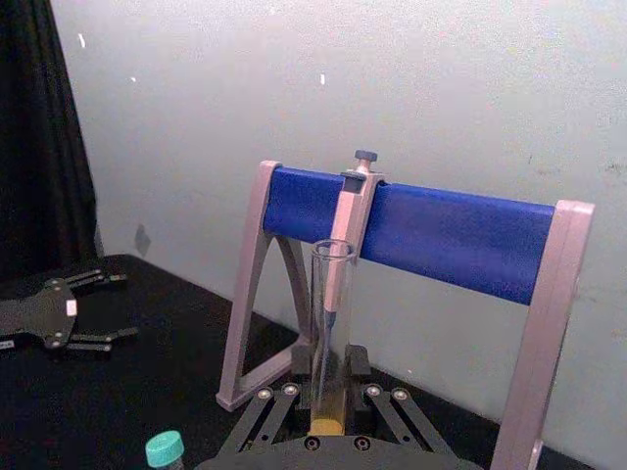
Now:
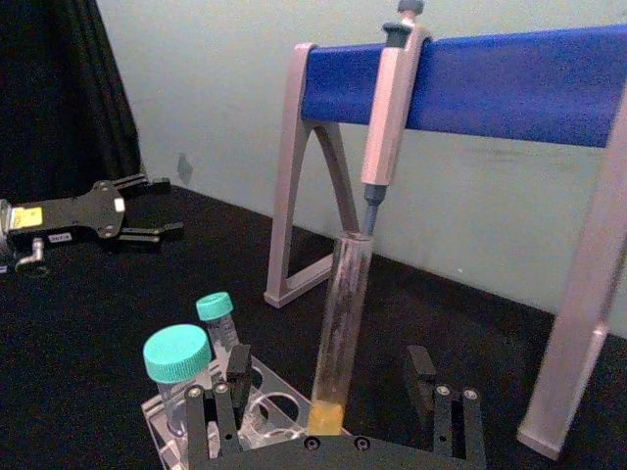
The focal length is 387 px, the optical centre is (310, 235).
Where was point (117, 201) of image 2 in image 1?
[69, 302]
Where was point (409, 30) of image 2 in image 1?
[363, 179]
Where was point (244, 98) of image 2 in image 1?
[209, 184]
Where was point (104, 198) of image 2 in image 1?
[55, 299]
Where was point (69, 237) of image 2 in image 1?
[11, 344]
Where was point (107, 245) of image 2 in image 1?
[53, 354]
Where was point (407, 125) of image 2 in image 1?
[360, 255]
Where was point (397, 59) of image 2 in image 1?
[353, 201]
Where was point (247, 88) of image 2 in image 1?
[212, 175]
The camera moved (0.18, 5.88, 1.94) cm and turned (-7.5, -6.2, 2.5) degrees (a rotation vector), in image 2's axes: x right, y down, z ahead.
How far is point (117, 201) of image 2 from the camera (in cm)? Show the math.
Match in image 1: (69, 302)
Lens distortion: small
With the camera's turn undone = (69, 302) rotated by (7.5, 6.2, -2.5) degrees = (128, 257)
Parallax in y = 257 - 201 = 56 px
Pixels from centre = 257 - 235 = 22 px
Depth = (focal length * move down - pixels from centre * move ahead) / parallax = (387 * 5.88 - 22 * 1.94) / 56 = (2275.56 - 42.68) / 56 = 2232.88 / 56 = 39.9 cm
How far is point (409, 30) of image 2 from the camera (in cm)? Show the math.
Match in image 1: (363, 179)
Lens distortion: small
With the camera's turn undone = (363, 179) rotated by (7.5, 6.2, -2.5) degrees = (405, 121)
Parallax in y = 121 - 30 = 91 px
Pixels from centre = 121 - 235 = -114 px
Depth = (focal length * move down - pixels from centre * move ahead) / parallax = (387 * 5.88 - (-114) * 1.94) / 91 = (2275.56 - (-221.16)) / 91 = 2496.72 / 91 = 27.4 cm
